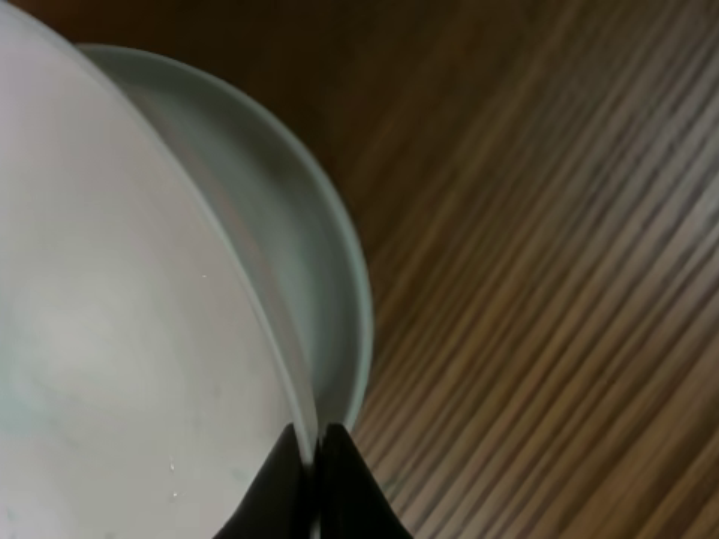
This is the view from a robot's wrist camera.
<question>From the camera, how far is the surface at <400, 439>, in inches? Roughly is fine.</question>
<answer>7 inches.</answer>
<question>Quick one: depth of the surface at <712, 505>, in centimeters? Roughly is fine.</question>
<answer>18 centimeters.</answer>
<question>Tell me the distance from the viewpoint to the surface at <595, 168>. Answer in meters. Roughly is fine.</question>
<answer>0.17 meters.</answer>
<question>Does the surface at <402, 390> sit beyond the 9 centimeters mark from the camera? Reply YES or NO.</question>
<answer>YES.</answer>
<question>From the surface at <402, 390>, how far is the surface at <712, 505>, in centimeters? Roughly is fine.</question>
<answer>12 centimeters.</answer>
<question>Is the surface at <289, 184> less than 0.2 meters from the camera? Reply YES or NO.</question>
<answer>YES.</answer>
